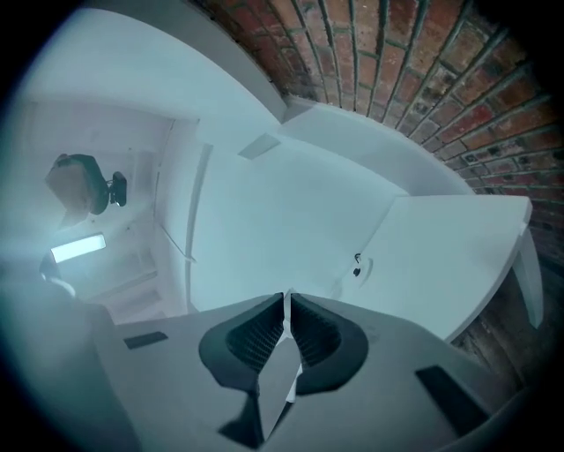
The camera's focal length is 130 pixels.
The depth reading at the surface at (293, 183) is seventy-one centimetres.
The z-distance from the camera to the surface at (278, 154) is seventy-one centimetres.
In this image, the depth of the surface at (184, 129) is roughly ninety-four centimetres.
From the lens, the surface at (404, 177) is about thirty-eight centimetres away.
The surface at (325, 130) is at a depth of forty-six centimetres.
